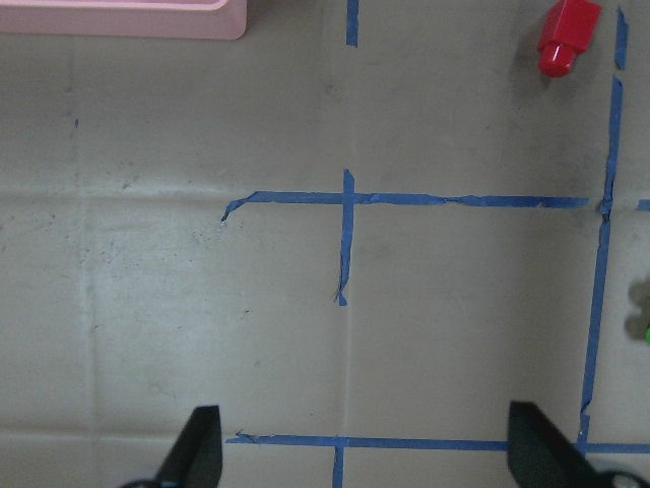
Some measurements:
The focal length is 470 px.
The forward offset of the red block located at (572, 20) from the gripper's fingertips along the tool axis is 249 mm.
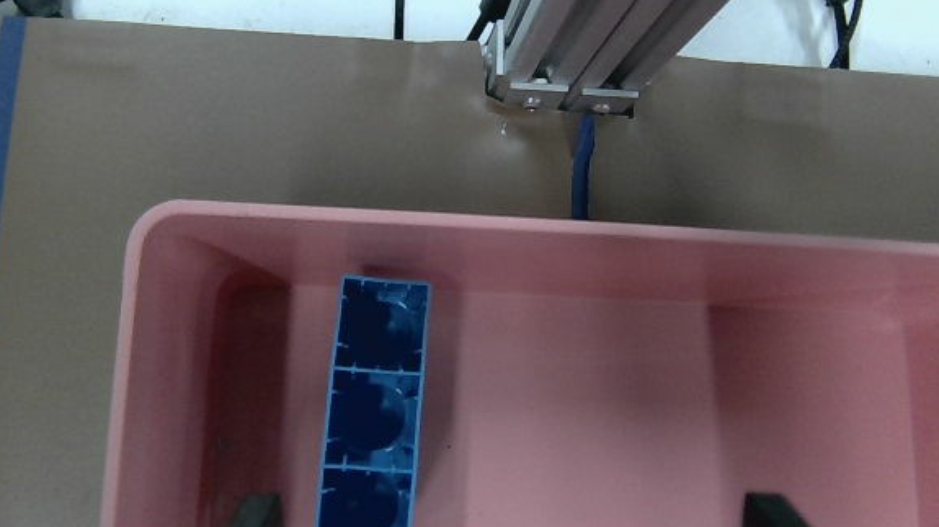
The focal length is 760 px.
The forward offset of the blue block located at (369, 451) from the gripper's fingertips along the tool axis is 101 mm.
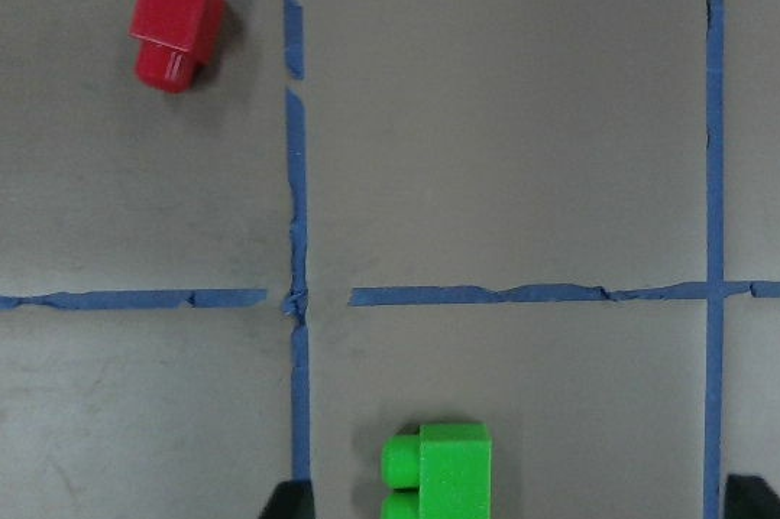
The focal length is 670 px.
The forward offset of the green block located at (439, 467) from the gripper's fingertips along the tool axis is 184 mm.
